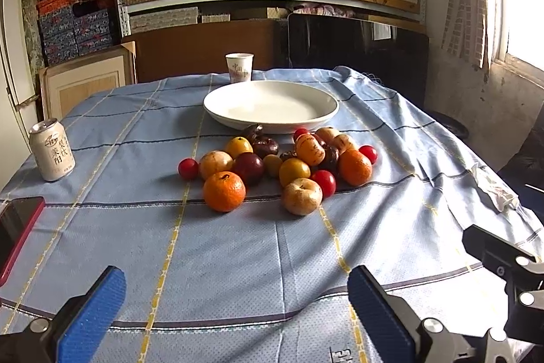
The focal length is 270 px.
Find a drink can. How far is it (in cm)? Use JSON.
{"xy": [51, 149], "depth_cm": 33.8}
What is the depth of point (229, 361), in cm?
15.2
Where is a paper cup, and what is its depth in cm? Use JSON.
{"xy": [238, 61], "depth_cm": 63.1}
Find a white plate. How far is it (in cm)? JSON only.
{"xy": [284, 107], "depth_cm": 52.6}
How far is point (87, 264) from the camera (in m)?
0.24
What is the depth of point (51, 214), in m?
0.30
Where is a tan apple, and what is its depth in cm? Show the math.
Pixel: (301, 196)
Edges: (293, 181), (311, 212)
Size in pixels = √((311 - 293)² + (212 - 181)²) = 36 px
Real size ≈ 3.9 cm
Depth = focal length · real size / size in pixels = 270 · 3.9 / 36 = 29.2 cm
